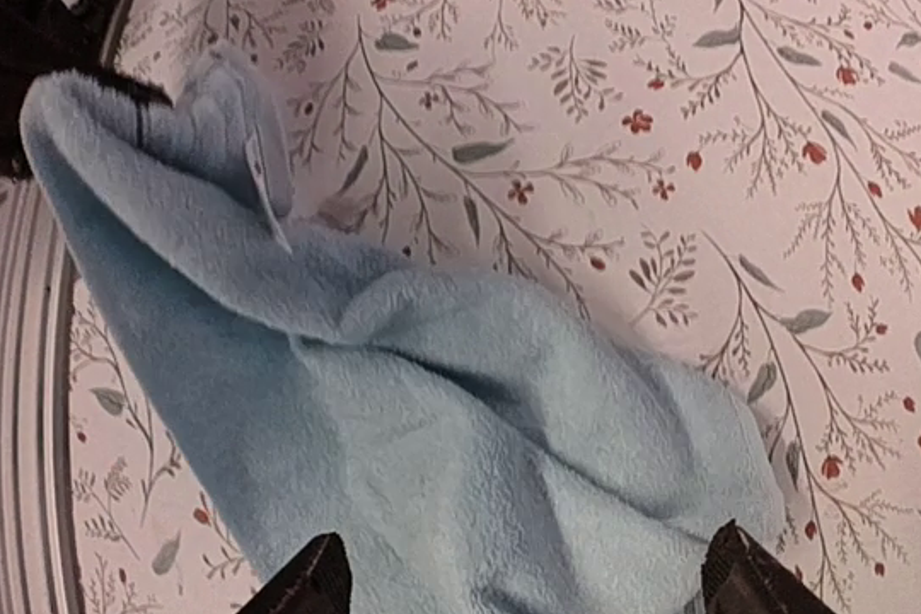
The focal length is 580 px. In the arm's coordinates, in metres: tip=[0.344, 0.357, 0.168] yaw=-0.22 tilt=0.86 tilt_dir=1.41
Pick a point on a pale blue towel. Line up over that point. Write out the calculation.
Pale blue towel: pixel (526, 478)
Going straight down, the gripper lands at: (550, 533)
Offset right in the picture ≈ -0.009 m
Offset up in the picture ≈ 0.022 m
Picture right, in the arm's axes = (cos(yaw), sin(yaw)) = (cos(-0.22), sin(-0.22)) = (0.976, -0.218)
Picture up, in the arm's axes = (-sin(yaw), cos(yaw)) = (0.218, 0.976)
Move = offset right * picture right + offset up * picture up = -0.009 * (0.976, -0.218) + 0.022 * (0.218, 0.976) = (-0.004, 0.023) m
Target = tip + move = (0.344, 0.357) + (-0.004, 0.023) = (0.340, 0.380) m
Distance to move = sqrt((-0.004)^2 + 0.023^2) = 0.023 m
Lined up before the move (within 0.02 m)? 0.023 >= 0.02, so no
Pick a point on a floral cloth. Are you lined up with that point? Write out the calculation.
Floral cloth: pixel (718, 115)
Going straight down, the gripper lands at: (550, 533)
Offset right in the picture ≈ 0.106 m
Offset up in the picture ≈ 0.215 m
Picture right, in the arm's axes = (cos(yaw), sin(yaw)) = (cos(-0.22), sin(-0.22)) = (0.976, -0.218)
Picture up, in the arm's axes = (-sin(yaw), cos(yaw)) = (0.218, 0.976)
Move = offset right * picture right + offset up * picture up = 0.106 * (0.976, -0.218) + 0.215 * (0.218, 0.976) = (0.150, 0.187) m
Target = tip + move = (0.344, 0.357) + (0.150, 0.187) = (0.494, 0.544) m
Distance to move = sqrt(0.150^2 + 0.187^2) = 0.240 m
Lined up (within 0.02 m)? 0.240 >= 0.02, so no
